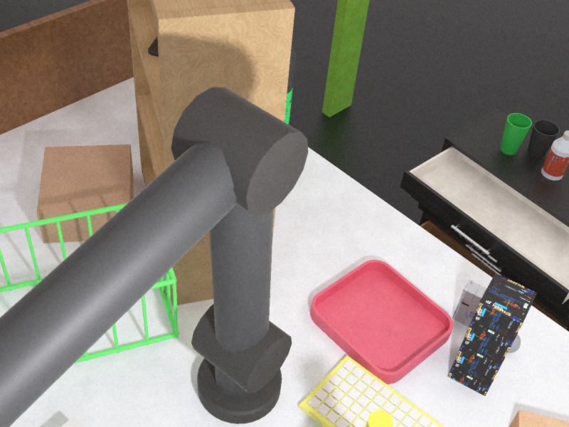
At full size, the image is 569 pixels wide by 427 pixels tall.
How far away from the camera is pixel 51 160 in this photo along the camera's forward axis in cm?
144.3

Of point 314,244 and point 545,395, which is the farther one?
point 314,244

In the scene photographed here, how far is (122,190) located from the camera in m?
1.399

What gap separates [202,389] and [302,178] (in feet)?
1.889

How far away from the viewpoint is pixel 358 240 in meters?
1.469

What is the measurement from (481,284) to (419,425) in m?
0.356

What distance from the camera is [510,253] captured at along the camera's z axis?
198.7cm

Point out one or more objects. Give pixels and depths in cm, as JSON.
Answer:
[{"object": "box", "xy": [491, 333], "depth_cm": 113.6}, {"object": "tray", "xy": [381, 320], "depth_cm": 132.8}]

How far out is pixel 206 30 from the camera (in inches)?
36.94

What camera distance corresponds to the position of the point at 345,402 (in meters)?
1.188

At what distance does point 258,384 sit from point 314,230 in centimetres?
44.5

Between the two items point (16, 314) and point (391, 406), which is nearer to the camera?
point (16, 314)

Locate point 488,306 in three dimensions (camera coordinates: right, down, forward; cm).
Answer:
(30.8, 14.1, 110.6)

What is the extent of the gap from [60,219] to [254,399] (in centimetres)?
44.4

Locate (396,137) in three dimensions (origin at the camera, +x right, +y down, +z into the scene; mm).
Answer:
(452, -306, 2947)

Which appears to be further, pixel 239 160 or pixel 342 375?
pixel 342 375

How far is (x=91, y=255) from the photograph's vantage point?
707 millimetres

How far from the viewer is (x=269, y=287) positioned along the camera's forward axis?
100.1 centimetres
